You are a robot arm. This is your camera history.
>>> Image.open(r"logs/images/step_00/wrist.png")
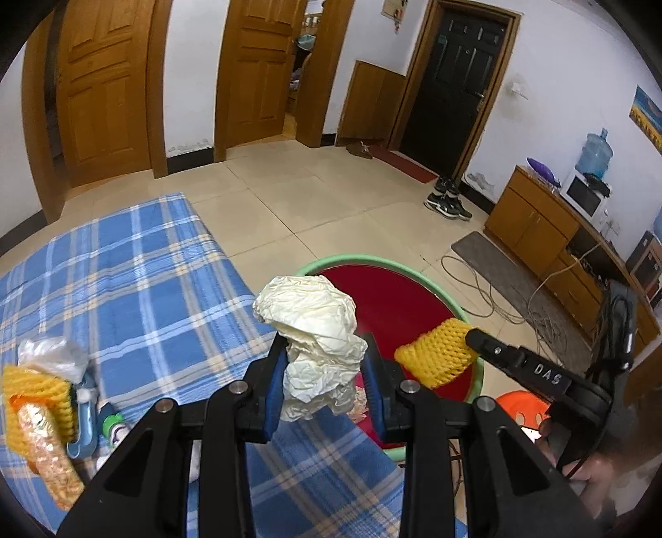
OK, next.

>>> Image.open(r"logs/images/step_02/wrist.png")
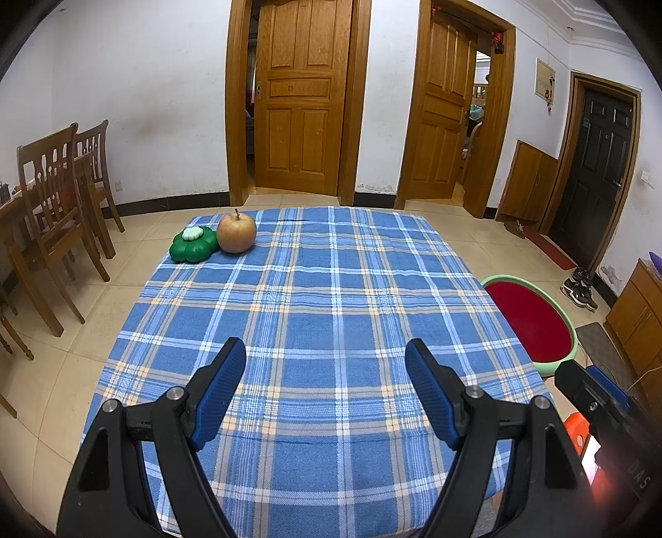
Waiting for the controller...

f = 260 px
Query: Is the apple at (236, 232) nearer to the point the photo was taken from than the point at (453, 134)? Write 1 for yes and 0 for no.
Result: 1
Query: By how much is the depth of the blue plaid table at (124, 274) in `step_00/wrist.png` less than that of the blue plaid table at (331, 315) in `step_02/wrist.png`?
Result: 10.1 cm
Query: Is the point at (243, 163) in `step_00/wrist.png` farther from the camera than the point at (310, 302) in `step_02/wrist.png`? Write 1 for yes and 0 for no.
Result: 1
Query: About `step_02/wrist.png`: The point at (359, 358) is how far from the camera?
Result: 26.3 cm
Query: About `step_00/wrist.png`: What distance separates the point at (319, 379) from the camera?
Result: 9.2 cm
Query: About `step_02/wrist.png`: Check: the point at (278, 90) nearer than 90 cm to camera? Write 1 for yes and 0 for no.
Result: 0
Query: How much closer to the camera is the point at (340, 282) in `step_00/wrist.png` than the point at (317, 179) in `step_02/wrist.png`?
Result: 176.5 cm
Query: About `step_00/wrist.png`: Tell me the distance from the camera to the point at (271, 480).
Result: 12.9 cm
